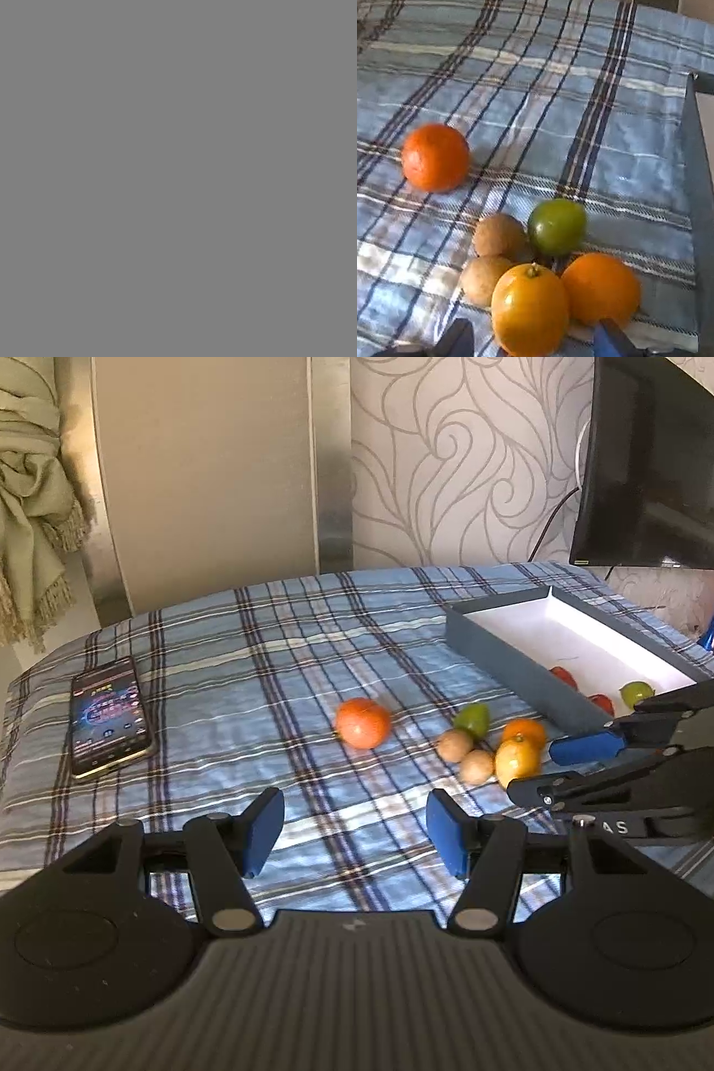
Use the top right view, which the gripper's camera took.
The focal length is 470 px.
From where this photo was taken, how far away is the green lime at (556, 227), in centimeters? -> 21 cm
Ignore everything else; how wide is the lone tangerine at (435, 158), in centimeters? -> 4 cm
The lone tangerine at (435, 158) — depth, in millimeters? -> 237 mm
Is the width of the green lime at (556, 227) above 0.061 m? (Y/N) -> N
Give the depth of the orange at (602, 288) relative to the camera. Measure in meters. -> 0.18 m
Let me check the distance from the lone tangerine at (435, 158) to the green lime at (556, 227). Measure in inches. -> 3 in
